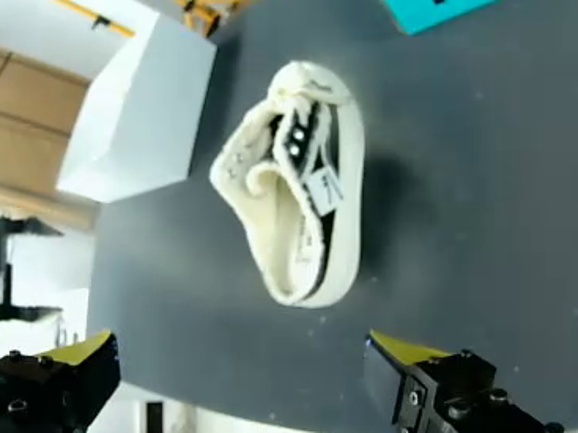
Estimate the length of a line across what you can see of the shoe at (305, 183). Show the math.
True size ≈ 13.4 cm
Endpoints: (209, 180), (360, 186)
Apparent size = sqrt((360 - 209)^2 + (186 - 180)^2) = 151 px
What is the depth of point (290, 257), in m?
0.301
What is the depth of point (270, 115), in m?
0.311
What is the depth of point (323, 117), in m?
0.286
